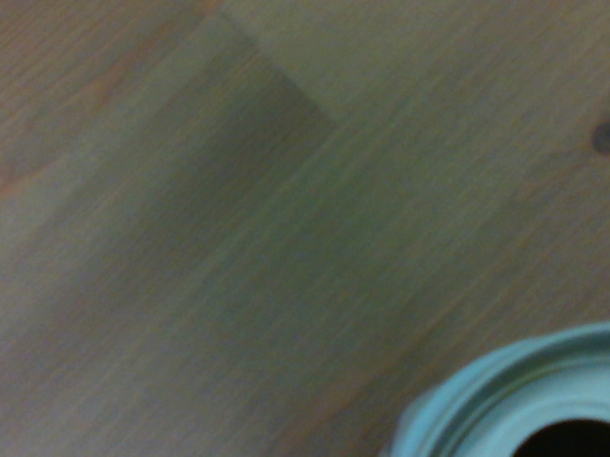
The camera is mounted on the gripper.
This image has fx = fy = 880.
the spot at pixel (267, 171) z distance from camera - 9.9 in
the spot at pixel (473, 95) distance from lens - 10.0 in
spatial distance the spot at pixel (67, 202) to the spot at pixel (78, 126) - 0.9 in
